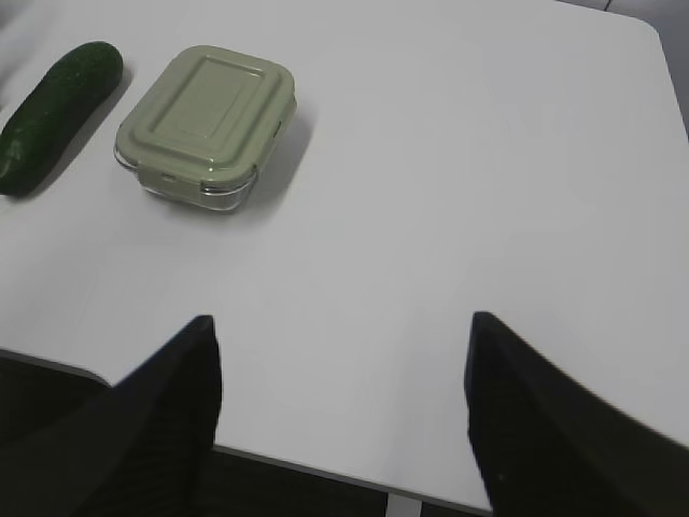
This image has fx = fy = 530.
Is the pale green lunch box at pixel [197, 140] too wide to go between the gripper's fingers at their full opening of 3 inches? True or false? true
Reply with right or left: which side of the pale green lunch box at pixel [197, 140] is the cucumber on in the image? left
